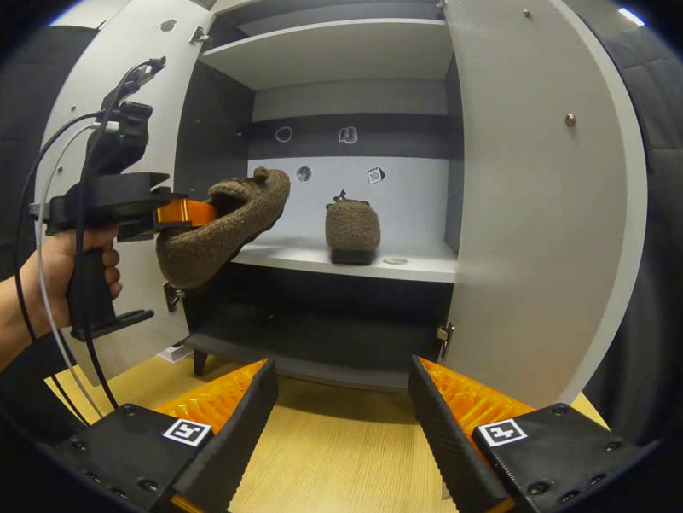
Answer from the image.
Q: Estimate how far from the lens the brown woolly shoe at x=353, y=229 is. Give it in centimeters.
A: The depth of the brown woolly shoe at x=353, y=229 is 32.8 centimeters.
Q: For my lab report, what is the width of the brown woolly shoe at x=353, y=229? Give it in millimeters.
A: The estimated width of the brown woolly shoe at x=353, y=229 is 67 millimeters.
